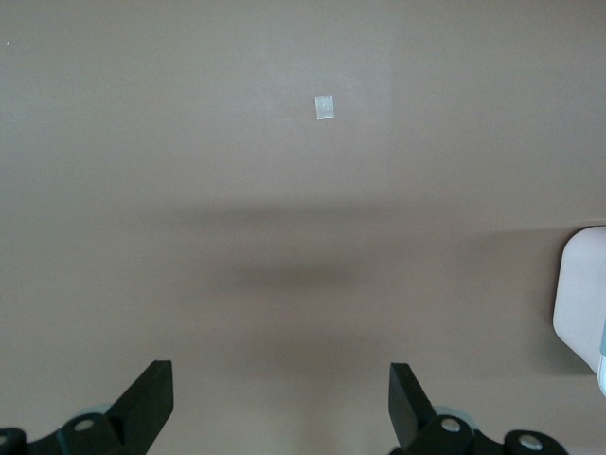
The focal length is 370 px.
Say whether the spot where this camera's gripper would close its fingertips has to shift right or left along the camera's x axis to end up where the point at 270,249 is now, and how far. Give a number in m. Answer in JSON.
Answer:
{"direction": "left", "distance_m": 0.043}

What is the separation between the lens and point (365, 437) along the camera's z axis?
64.1 centimetres

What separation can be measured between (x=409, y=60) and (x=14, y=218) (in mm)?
601

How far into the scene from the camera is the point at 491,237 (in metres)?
0.552

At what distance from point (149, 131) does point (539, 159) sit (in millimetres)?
553

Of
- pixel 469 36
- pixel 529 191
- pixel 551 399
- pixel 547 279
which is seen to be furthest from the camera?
pixel 551 399

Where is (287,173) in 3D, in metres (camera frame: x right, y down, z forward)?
(-0.026, -0.082, 0.521)

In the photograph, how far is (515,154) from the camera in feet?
1.708

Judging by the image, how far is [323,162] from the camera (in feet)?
1.700

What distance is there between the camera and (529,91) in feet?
1.636

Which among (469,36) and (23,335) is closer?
(469,36)

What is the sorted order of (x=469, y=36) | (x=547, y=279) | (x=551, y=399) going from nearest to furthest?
(x=469, y=36) < (x=547, y=279) < (x=551, y=399)

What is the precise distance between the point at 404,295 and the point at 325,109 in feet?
0.997

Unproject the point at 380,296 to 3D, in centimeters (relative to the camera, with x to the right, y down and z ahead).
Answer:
(11.6, 10.1, 57.2)

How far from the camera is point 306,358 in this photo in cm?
59.8

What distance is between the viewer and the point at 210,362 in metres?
0.597

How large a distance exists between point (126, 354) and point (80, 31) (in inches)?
18.61

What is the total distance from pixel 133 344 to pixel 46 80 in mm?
401

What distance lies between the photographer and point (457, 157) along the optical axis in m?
0.520

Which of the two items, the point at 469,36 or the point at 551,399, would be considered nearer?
the point at 469,36

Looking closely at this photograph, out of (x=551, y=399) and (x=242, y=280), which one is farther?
(x=551, y=399)

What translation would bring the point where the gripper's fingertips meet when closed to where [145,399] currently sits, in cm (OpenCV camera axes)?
(-4.4, -0.5, -4.1)

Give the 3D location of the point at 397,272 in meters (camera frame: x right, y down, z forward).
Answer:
(0.140, 0.063, 0.563)

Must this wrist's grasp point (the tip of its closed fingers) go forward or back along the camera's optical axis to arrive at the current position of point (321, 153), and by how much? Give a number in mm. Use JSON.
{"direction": "forward", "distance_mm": 350}

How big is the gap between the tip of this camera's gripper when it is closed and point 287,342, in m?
0.441

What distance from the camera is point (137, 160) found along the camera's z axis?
51.2cm

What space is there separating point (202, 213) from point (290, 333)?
0.232 metres
